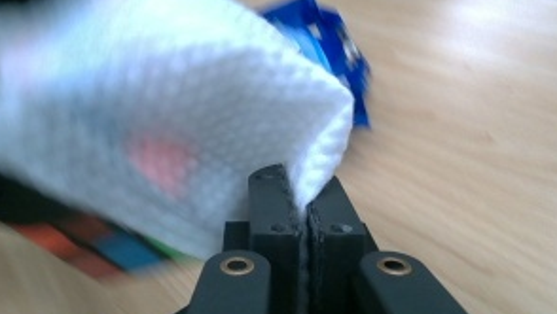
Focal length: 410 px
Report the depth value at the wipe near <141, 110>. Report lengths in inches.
~4.3 in
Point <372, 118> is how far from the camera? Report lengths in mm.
~302 mm
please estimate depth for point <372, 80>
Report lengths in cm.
~34.2 cm
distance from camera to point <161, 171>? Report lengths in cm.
~10.3 cm
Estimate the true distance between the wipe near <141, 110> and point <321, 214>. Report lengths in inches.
~2.3 in
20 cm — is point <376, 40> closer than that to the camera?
no
